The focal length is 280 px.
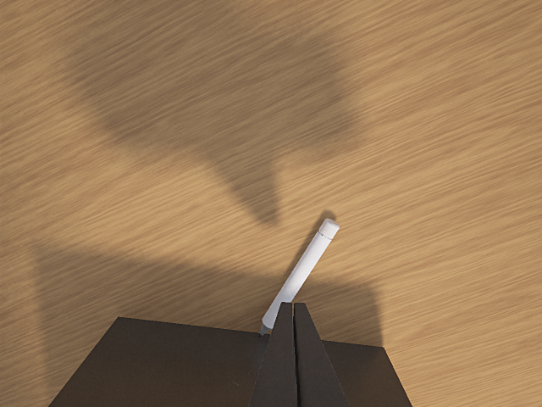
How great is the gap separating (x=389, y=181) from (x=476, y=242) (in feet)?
0.252

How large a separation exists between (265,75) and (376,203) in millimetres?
106

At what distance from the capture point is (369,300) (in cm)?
20.7

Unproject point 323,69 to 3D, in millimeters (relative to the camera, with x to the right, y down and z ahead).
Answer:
(30, -77, 162)

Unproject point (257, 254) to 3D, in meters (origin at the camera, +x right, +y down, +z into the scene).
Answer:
(-0.009, 0.036, 0.197)

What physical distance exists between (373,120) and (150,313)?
0.673 ft

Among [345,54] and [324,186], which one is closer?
[345,54]

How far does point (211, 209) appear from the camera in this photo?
0.187m

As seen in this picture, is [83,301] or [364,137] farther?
[83,301]

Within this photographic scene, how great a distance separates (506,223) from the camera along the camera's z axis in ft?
0.620

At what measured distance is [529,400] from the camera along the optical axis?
23.4 cm

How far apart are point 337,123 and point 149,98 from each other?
0.371ft

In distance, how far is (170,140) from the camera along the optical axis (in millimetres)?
175

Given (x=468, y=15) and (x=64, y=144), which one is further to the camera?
(x=64, y=144)

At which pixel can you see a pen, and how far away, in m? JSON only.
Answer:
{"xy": [301, 271], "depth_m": 0.189}

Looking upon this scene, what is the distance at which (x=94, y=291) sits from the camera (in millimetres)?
206

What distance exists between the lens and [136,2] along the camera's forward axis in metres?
0.153

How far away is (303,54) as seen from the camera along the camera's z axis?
16.0 cm
